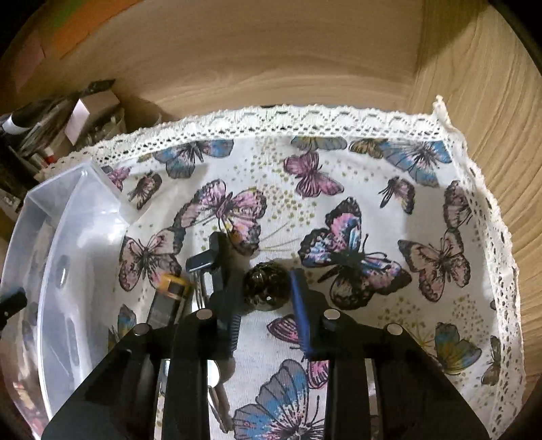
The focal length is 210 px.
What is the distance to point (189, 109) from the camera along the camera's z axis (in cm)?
25.9

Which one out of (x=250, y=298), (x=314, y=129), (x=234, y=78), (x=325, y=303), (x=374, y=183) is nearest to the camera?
(x=325, y=303)

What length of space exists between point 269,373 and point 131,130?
34.1cm

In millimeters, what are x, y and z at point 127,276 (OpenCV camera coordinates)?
(-115, 43, 143)

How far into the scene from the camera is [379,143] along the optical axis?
17.7 centimetres

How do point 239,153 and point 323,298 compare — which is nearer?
point 323,298

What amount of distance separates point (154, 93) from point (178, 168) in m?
0.156

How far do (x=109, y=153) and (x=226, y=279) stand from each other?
0.224 m

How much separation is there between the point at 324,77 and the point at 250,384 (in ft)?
1.043

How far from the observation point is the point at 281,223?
0.153 metres

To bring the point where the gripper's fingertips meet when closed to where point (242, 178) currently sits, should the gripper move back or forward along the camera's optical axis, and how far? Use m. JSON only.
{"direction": "forward", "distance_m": 0.048}

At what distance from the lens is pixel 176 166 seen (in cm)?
19.5

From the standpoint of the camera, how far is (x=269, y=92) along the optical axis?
9.39 inches

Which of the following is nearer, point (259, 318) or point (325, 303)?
point (325, 303)

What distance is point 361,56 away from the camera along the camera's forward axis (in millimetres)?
175

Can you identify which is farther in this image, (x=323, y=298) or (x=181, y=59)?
(x=181, y=59)

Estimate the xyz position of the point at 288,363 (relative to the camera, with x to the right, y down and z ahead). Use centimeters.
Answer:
(1.4, 8.3, 10.5)

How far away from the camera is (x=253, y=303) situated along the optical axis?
0.117 meters

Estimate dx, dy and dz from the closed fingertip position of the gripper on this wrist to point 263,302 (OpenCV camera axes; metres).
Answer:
(-0.002, 0.009, -0.014)

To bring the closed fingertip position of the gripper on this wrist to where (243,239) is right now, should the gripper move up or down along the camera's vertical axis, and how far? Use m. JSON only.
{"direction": "up", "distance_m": 0.026}

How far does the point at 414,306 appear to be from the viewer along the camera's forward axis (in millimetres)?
108

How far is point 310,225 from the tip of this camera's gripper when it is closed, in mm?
51

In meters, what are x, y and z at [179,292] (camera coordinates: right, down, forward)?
(-0.058, 0.046, 0.127)

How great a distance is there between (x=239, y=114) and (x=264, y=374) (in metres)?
0.225

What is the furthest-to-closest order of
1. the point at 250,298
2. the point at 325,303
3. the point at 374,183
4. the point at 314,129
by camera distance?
the point at 314,129
the point at 374,183
the point at 250,298
the point at 325,303

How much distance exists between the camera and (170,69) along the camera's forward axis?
0.660ft

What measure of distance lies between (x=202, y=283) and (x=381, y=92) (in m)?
0.310
